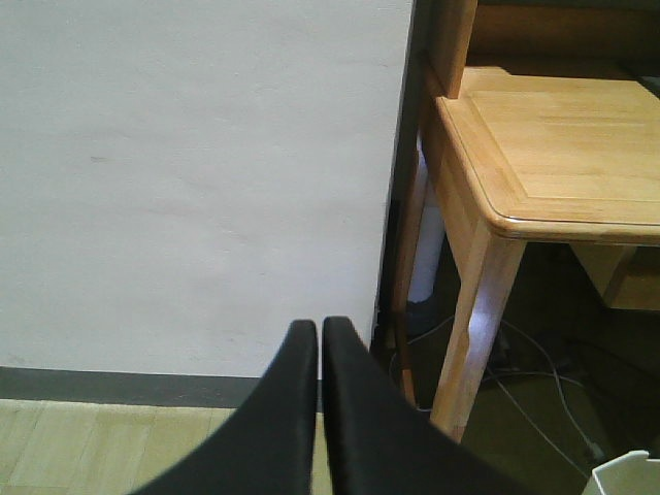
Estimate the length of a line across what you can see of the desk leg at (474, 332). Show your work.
Real span ≈ 4.9 cm
Endpoints: (453, 326), (493, 339)
Span in the image = √((493 - 453)² + (339 - 326)²) = 42 px
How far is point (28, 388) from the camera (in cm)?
113.5
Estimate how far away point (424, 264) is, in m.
1.267
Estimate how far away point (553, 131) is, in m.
0.642
